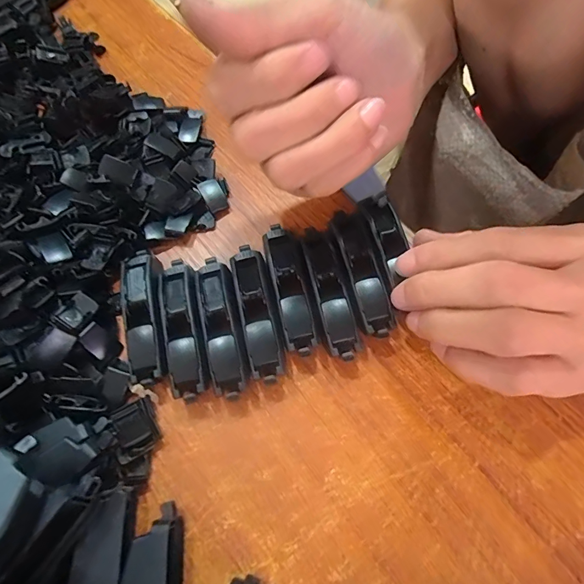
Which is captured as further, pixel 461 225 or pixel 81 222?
pixel 461 225

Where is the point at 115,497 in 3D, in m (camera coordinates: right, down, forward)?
(-0.072, 0.083, 0.159)

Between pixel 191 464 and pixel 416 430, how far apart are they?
0.102 meters

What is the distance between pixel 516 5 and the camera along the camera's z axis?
0.201 metres

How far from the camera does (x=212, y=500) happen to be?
17.0 cm

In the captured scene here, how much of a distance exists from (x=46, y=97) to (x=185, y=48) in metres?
0.103

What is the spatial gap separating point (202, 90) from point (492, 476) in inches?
11.13

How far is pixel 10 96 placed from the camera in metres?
0.253

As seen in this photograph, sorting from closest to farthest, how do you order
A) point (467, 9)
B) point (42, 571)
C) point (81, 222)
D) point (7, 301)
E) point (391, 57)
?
1. point (42, 571)
2. point (391, 57)
3. point (7, 301)
4. point (81, 222)
5. point (467, 9)

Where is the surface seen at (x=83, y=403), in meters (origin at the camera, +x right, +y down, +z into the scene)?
(-0.094, 0.050, 0.177)

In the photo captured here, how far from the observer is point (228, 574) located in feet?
0.519

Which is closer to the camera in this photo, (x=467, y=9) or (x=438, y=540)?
(x=438, y=540)

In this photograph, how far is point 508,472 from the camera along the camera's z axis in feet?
0.548

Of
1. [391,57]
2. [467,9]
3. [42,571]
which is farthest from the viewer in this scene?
[467,9]

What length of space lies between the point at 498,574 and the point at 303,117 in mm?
190

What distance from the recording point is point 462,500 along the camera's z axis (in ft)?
0.537

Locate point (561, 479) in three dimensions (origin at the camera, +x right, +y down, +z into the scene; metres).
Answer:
(0.114, 0.079, 0.165)

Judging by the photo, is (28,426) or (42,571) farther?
(28,426)

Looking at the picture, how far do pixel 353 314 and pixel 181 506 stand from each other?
4.46 inches

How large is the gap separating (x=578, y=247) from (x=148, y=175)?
0.214 meters

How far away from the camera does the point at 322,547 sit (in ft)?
0.526

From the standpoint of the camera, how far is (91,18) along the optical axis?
1.024 ft

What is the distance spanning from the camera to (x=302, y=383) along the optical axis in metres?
0.188
